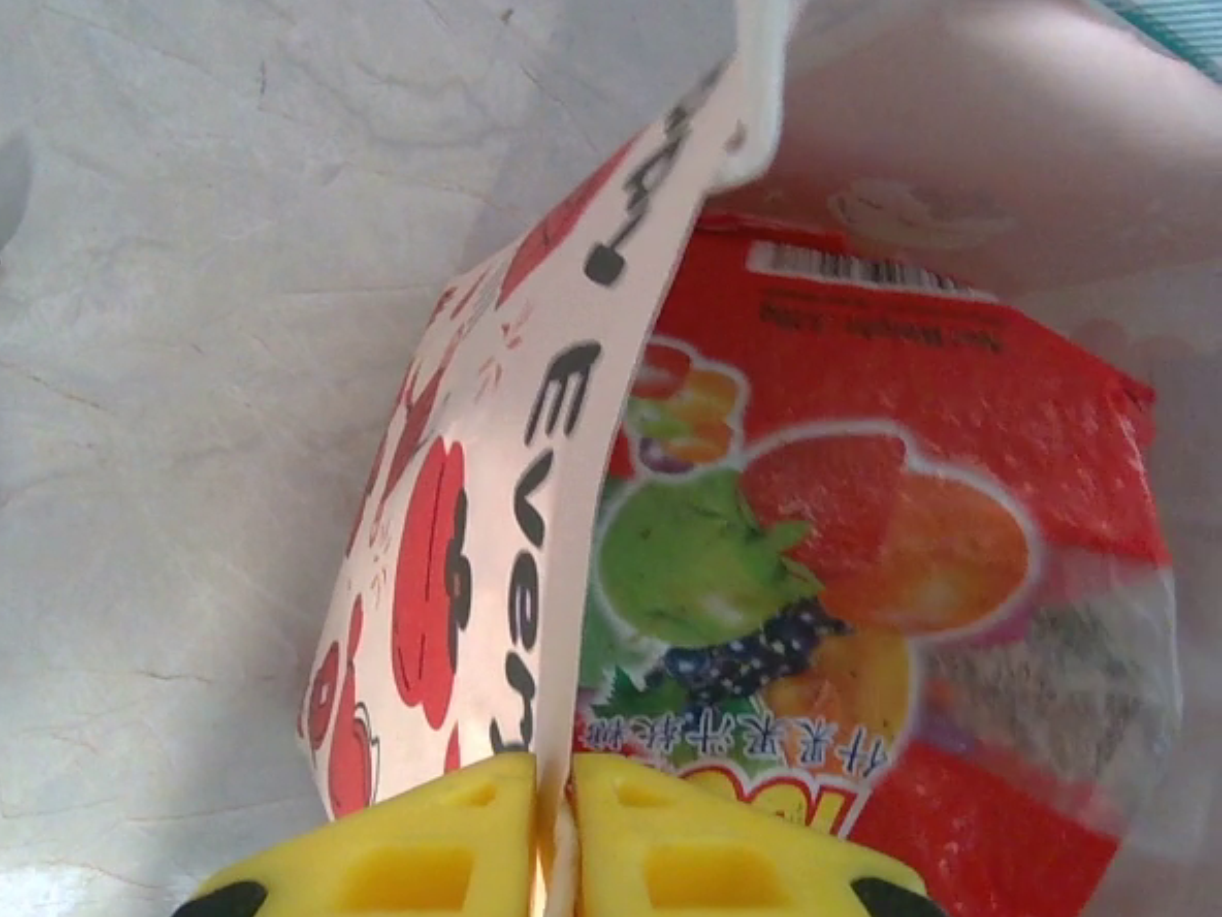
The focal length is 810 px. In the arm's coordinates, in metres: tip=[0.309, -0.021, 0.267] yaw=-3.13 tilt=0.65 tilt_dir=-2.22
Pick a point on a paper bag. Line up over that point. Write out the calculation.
Paper bag: pixel (521, 488)
Spot straight below the gripper: (442, 719)
Error right in the picture: about 0.000 m
Error up in the picture: about 0.036 m
Picture right, in the arm's axes = (cos(yaw), sin(yaw)) = (cos(-3.13), sin(-3.13)) = (-1.000, -0.012)
Picture up, in the arm's axes = (-sin(yaw), cos(yaw)) = (0.012, -1.000)
Move = error right * picture right + error up * picture up = 0.000 * (-1.000, -0.012) + 0.036 * (0.012, -1.000) = (0.000, -0.036) m
Goal = tip + move = (0.309, -0.021) + (0.000, -0.036) = (0.309, -0.057) m
Distance to move = sqrt(0.000^2 + (-0.036)^2) = 0.036 m
Already lined up (within 0.02 m)? 0.036 >= 0.02, so no
